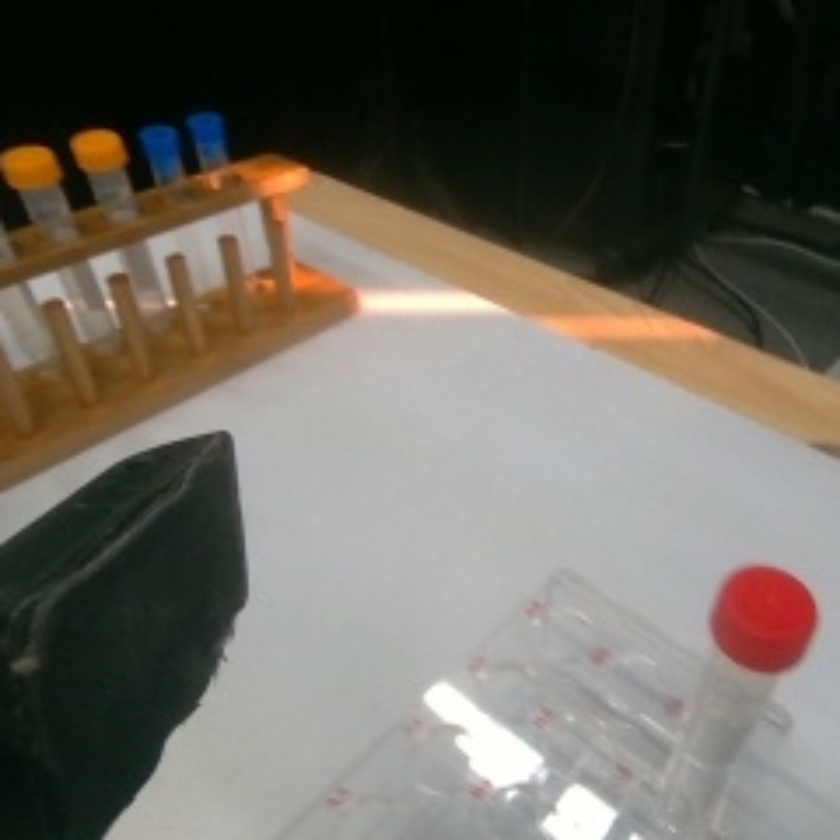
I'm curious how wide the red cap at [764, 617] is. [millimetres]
19 mm

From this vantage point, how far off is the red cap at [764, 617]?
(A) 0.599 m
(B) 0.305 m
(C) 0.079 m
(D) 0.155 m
D

